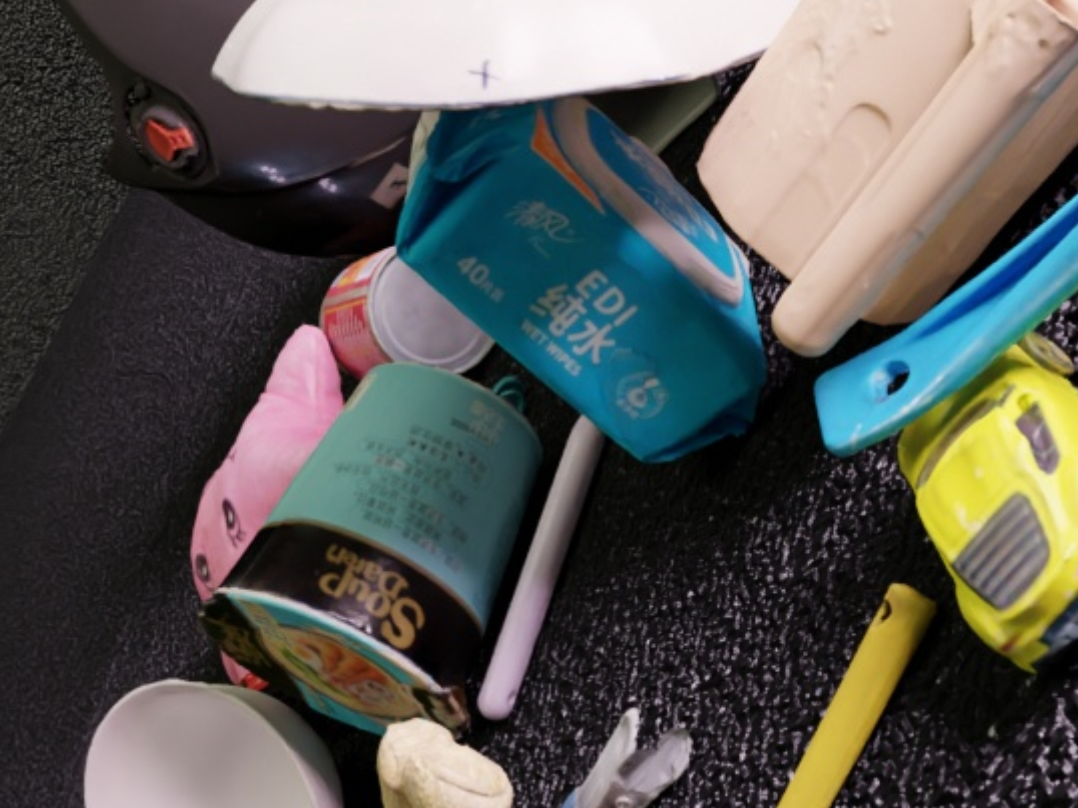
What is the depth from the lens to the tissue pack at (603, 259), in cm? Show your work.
Opposite edges: (434, 119), (757, 404)
Actual span across the line of sight ~ 13.9 cm
Span in the image = sqrt((757 - 434)**2 + (404 - 119)**2) = 431 px
Focal length ~ 1840 px
Depth = focal length * actual span / span in the image = 1840 * 13.9 / 431 = 59.3 cm
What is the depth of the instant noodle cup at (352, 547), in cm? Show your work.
Opposite edges: (423, 365), (326, 718)
Actual span across the line of sight ~ 14.1 cm
Span in the image = sqrt((423 - 326)**2 + (718 - 365)**2) = 366 px
Depth = focal length * actual span / span in the image = 1840 * 14.1 / 366 = 70.9 cm
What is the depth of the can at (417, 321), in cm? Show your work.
Opposite edges: (345, 267), (463, 373)
Actual span across the line of sight ~ 7.6 cm
Span in the image = sqrt((463 - 345)**2 + (373 - 267)**2) = 159 px
Depth = focal length * actual span / span in the image = 1840 * 7.6 / 159 = 87.9 cm
